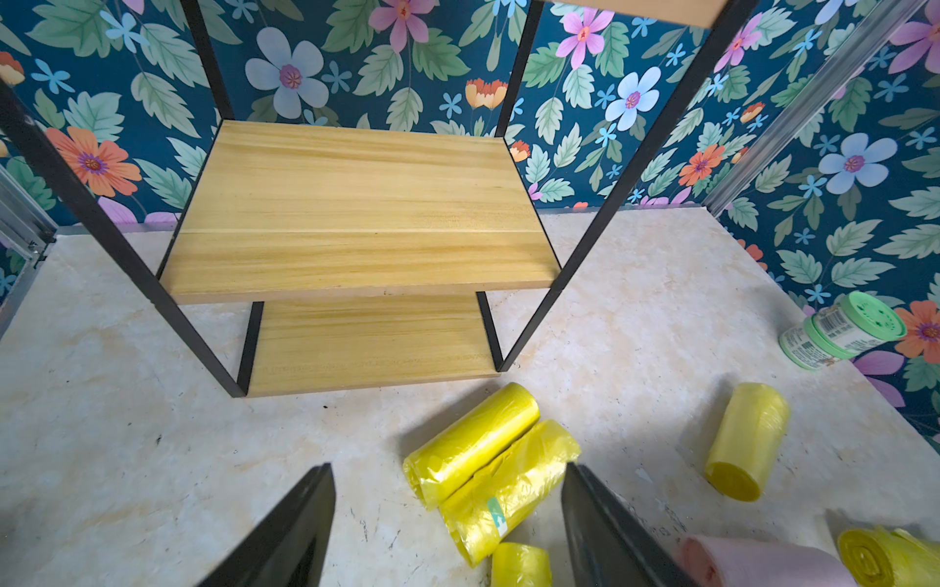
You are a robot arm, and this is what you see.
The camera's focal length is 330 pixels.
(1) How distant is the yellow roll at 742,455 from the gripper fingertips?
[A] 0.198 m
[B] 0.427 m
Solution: B
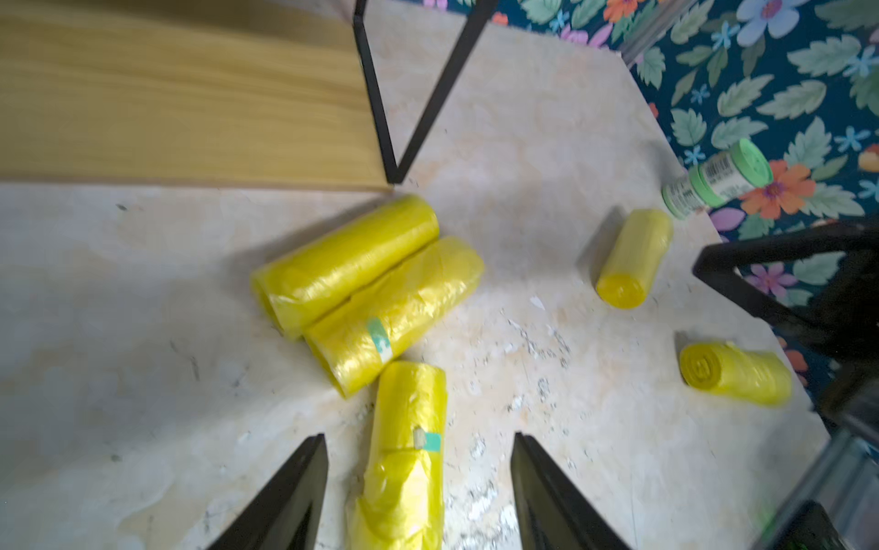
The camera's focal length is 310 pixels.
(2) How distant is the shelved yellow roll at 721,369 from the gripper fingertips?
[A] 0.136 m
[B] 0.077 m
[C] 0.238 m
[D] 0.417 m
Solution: D
